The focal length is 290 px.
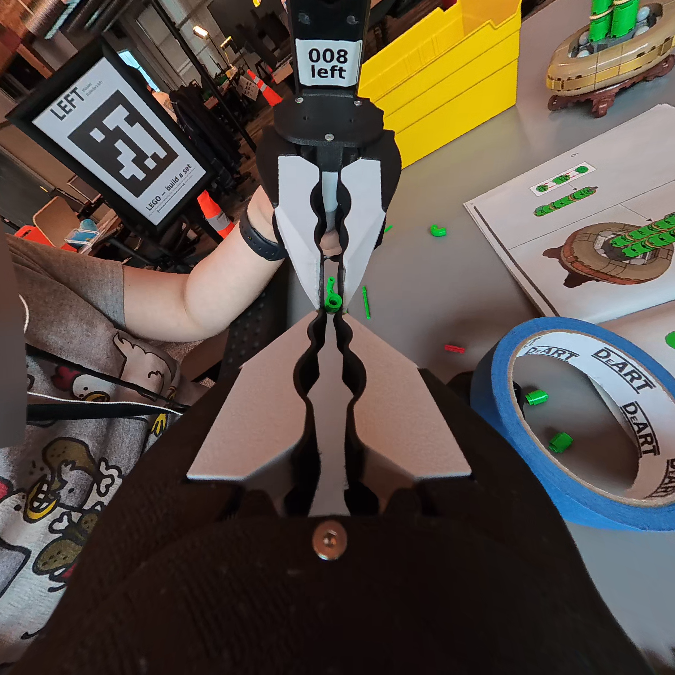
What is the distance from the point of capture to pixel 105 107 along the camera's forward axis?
61.7 centimetres

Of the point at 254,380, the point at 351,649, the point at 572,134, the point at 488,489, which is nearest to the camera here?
the point at 351,649

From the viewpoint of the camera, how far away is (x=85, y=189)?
3863 millimetres

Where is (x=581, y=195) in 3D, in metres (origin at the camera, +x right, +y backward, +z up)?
(0.214, -0.257, 0.125)

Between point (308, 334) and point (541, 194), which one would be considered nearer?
point (308, 334)

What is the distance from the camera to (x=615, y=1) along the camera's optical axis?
9.94 inches

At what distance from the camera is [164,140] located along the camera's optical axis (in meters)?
0.701

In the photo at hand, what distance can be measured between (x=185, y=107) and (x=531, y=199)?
342.1 centimetres

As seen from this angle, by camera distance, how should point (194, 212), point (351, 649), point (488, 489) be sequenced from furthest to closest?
point (194, 212) > point (488, 489) > point (351, 649)

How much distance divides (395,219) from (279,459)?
0.372 meters

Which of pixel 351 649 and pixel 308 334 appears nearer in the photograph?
pixel 351 649

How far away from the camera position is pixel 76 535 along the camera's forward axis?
0.239 meters

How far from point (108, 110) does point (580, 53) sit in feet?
2.726

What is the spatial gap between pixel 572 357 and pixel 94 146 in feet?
2.995

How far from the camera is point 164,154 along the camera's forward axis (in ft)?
2.324

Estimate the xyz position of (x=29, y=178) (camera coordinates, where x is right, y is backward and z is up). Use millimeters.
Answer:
(-4655, -4351, 2402)

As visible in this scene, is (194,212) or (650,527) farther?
(194,212)

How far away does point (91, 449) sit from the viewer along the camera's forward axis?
0.901ft

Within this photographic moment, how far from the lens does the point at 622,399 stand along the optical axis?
16.0cm

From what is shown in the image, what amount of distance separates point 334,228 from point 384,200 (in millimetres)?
74

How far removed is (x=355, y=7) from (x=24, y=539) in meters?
0.411

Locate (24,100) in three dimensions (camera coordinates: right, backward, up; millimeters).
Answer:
(-593, -545, 449)

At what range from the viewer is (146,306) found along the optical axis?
15.27 inches
